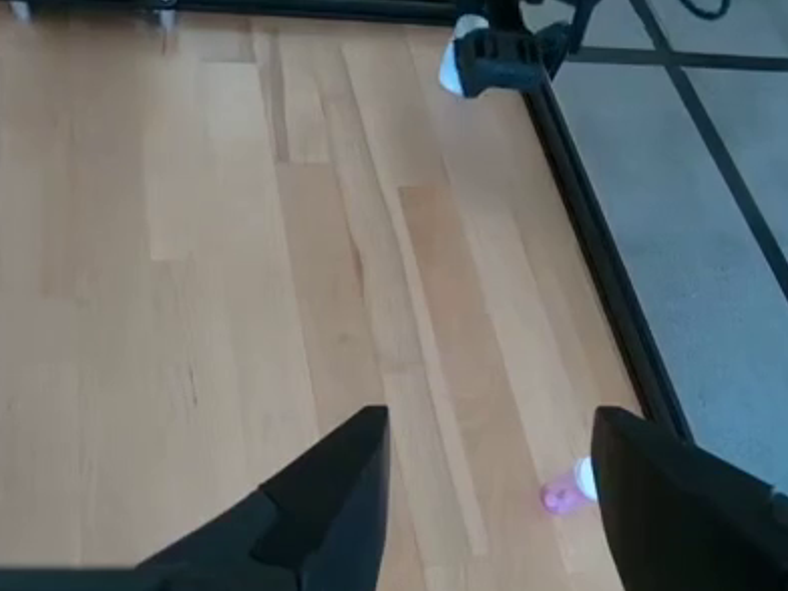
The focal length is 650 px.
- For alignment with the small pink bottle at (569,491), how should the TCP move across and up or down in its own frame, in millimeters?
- 88 millimeters right, 196 millimeters down
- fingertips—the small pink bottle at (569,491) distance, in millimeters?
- approximately 345 millimeters
